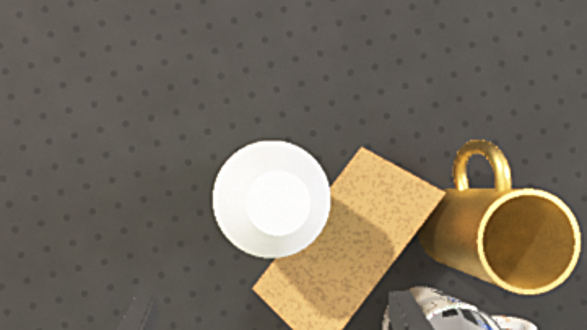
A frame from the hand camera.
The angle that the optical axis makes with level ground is 84 degrees.
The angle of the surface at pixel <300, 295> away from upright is 47 degrees.
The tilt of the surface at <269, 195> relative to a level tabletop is 0 degrees.
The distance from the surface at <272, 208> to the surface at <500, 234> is 260 millimeters.
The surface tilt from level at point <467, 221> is 90 degrees.
